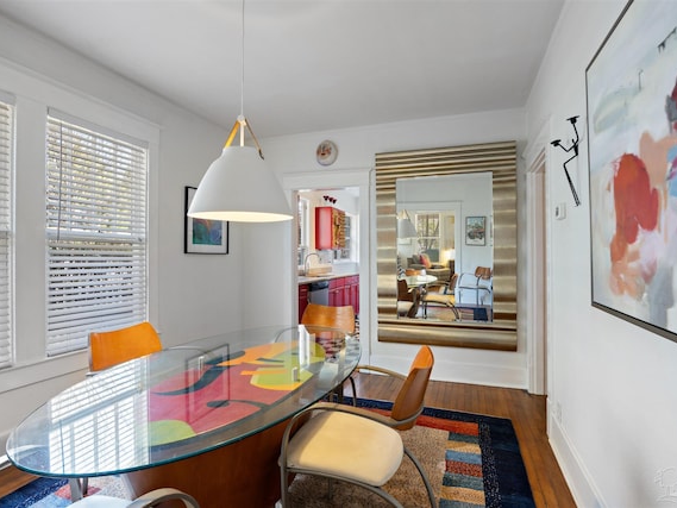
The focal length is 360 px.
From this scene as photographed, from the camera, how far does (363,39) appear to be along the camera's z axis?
2.34 m

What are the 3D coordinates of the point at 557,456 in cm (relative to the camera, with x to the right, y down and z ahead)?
(137, 127, 223)

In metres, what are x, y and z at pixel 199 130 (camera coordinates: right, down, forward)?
(-1.46, -1.30, 3.74)

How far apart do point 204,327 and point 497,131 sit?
3.64 metres

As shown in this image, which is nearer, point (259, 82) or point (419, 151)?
point (259, 82)

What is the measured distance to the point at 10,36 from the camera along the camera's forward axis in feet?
7.12

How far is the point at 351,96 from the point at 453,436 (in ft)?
9.40

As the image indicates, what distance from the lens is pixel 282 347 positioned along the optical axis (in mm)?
2277

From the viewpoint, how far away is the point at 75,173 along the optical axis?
8.41ft

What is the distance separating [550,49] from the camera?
238cm

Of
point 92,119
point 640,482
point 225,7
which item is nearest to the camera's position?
point 640,482

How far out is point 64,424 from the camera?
4.10ft

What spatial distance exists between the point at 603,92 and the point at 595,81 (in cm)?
13

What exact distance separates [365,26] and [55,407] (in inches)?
98.6

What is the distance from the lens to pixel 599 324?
161 cm

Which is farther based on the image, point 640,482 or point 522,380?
point 522,380

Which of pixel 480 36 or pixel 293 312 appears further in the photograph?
pixel 293 312

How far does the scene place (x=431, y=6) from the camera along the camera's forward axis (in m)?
2.02

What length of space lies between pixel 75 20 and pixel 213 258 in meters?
2.34

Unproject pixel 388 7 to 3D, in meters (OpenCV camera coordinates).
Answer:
(0.29, -1.40, 2.03)

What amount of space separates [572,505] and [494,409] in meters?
1.14

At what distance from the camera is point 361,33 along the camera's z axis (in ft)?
7.46

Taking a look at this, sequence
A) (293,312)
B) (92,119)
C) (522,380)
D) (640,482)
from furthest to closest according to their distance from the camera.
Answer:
1. (293,312)
2. (522,380)
3. (92,119)
4. (640,482)
